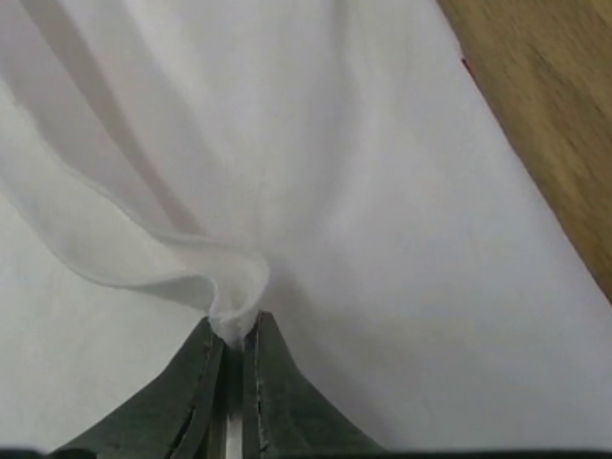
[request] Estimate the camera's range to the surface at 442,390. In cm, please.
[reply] 15
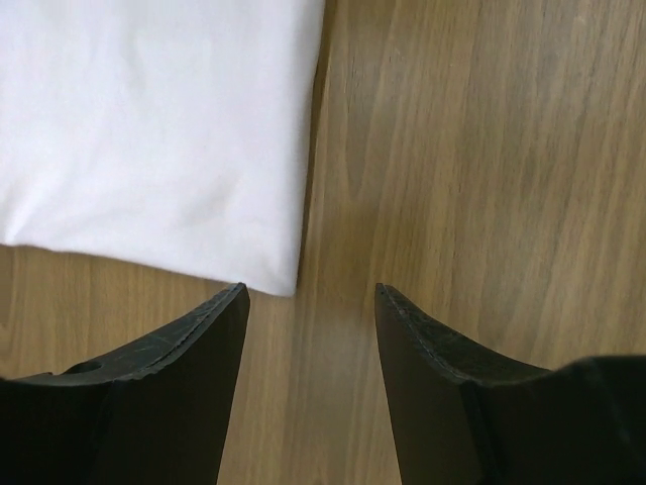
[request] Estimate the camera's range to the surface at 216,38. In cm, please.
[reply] 18
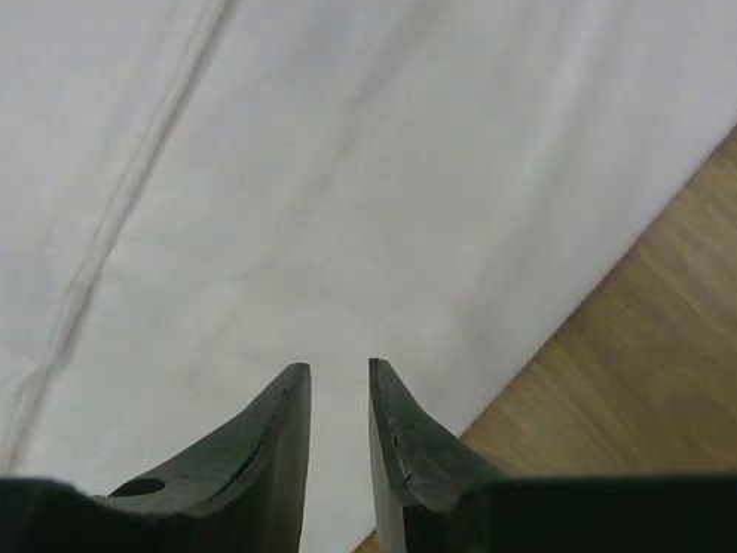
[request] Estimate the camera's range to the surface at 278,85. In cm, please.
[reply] 21
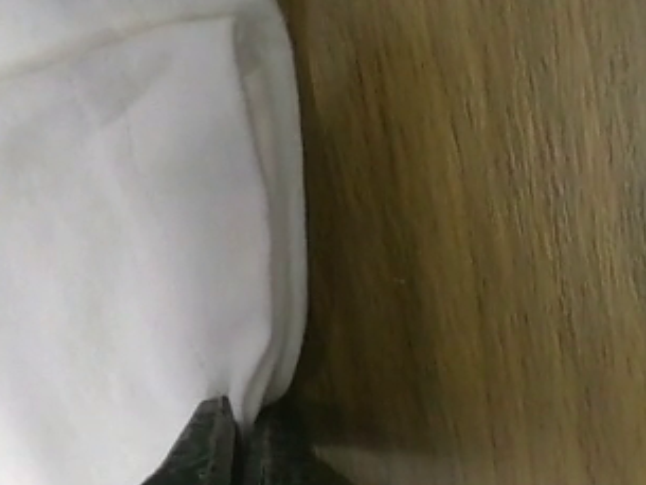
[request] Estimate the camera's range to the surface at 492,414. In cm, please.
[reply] 14
